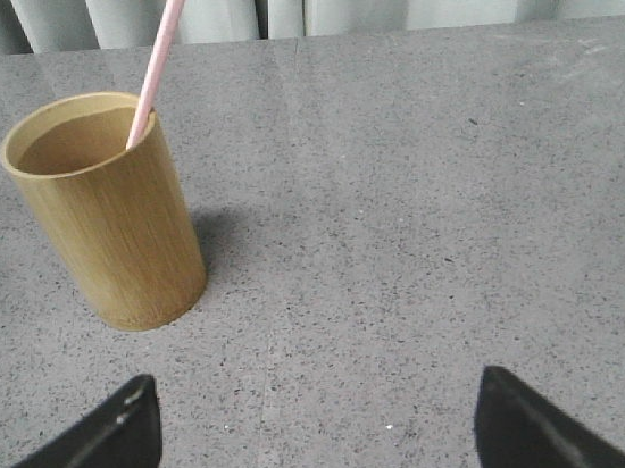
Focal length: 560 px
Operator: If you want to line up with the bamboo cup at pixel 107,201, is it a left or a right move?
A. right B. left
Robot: B
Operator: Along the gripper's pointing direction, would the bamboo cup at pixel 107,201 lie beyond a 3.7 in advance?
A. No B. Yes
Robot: B
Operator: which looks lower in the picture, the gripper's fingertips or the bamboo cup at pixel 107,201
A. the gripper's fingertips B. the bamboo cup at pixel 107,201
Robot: A
